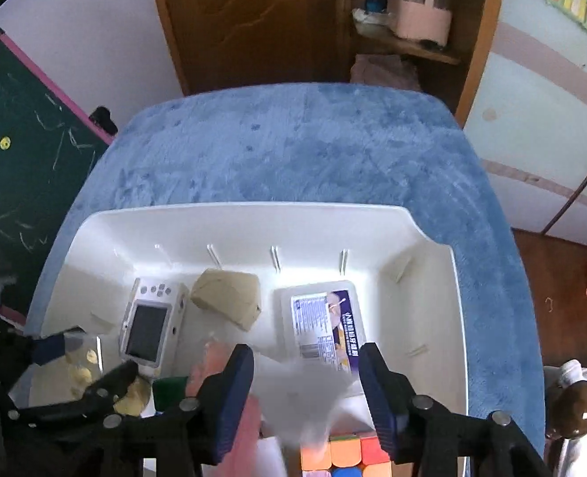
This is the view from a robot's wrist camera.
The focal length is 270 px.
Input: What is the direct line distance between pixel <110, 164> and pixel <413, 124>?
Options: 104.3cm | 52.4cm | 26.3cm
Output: 52.4cm
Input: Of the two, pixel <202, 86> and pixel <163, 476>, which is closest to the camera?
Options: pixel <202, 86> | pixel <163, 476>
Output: pixel <163, 476>
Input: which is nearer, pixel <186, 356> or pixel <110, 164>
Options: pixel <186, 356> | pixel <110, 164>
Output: pixel <186, 356>
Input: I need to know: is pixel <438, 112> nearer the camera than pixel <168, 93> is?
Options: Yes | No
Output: Yes
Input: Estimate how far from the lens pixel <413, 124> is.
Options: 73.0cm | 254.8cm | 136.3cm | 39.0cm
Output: 39.0cm
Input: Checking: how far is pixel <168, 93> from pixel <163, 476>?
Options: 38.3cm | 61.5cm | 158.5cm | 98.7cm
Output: 158.5cm
